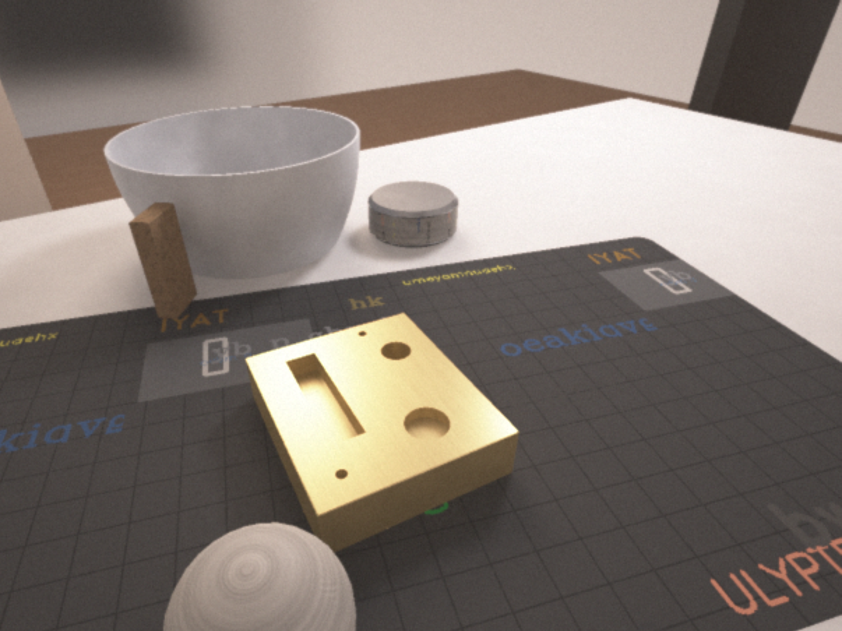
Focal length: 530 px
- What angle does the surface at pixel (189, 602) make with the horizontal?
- roughly 37 deg
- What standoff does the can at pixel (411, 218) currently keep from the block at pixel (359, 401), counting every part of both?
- roughly 15 centimeters
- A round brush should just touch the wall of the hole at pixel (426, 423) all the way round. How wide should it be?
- roughly 2 centimeters
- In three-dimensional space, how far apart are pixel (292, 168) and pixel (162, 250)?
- roughly 11 centimeters
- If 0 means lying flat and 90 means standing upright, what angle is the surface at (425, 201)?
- roughly 0 deg
